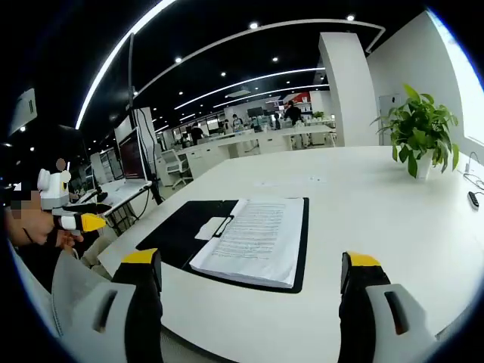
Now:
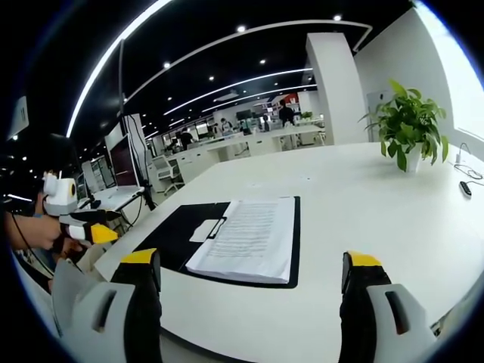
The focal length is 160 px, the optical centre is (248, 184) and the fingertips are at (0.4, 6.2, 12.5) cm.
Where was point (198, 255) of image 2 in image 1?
[203, 254]
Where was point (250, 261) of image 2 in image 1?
[255, 262]
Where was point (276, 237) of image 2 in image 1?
[283, 239]
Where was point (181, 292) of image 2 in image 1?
[184, 291]
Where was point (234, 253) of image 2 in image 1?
[240, 254]
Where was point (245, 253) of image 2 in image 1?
[250, 254]
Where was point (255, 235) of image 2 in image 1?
[262, 236]
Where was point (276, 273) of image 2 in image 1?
[281, 277]
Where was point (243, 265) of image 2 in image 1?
[247, 267]
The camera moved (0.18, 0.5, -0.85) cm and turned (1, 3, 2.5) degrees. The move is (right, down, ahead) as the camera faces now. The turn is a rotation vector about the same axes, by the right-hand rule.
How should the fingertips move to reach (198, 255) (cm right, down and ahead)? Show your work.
Match in image 1: (203, 254)
Lens distortion: small
Corrected for the turn = (203, 254) rotated by (-1, -3, -2.5) degrees = (197, 261)
Shift in y = 261 − 255 = 6 px, too small to triangulate
Estimated depth ≈ 32.7 cm
Right of the camera ≈ -11.4 cm
Down from the camera ≈ 16.3 cm
From the fingertips = (right, down, depth) − fingertips = (-11.4, 16.3, 32.7) − (0.4, 6.2, 12.5) = (-11.8, 10.1, 20.2) cm
Between the fingers? no
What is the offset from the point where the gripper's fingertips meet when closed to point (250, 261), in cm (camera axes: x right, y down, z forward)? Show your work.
Match in image 1: (255, 262)
Lens distortion: small
Corrected for the turn = (255, 262) rotated by (-1, -3, -2.5) degrees = (250, 265)
Shift in y = 265 − 261 = 4 px, too small to triangulate
Estimated depth ≈ 28.1 cm
Right of the camera ≈ 0.4 cm
Down from the camera ≈ 14.6 cm
From the fingertips = (right, down, depth) − fingertips = (0.4, 14.6, 28.1) − (0.4, 6.2, 12.5) = (0.0, 8.4, 15.6) cm
Between the fingers? no
